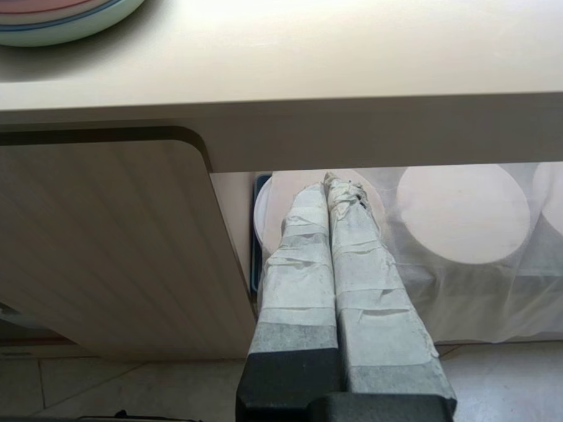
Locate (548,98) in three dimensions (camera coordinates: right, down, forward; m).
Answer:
(0.216, -0.091, 0.312)

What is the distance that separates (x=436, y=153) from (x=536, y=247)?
0.459m

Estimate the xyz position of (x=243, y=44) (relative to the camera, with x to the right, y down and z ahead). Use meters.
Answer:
(-0.033, -0.143, 0.341)

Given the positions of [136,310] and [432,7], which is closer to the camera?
[432,7]

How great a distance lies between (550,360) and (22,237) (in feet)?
4.096

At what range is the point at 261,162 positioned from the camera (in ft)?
1.273

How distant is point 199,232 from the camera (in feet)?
1.563

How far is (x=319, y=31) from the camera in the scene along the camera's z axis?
34.7 cm

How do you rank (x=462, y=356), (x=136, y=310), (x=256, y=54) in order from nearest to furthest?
(x=256, y=54) → (x=136, y=310) → (x=462, y=356)

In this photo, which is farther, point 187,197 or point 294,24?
point 187,197

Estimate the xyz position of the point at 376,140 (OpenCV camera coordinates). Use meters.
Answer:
(0.085, -0.063, 0.355)

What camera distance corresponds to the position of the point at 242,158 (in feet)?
1.247

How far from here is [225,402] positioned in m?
1.002

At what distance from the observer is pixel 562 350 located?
106.0 centimetres

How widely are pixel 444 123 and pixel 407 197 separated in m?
0.417

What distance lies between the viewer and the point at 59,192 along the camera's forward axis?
404 millimetres

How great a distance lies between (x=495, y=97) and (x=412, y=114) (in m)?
0.064

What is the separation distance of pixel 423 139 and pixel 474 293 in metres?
0.471

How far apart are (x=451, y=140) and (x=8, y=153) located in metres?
0.397

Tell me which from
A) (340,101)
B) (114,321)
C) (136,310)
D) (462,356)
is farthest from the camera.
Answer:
(462,356)

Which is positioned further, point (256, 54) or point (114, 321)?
point (114, 321)

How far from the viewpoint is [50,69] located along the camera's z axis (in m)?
0.334

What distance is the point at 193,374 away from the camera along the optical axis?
1.047 meters
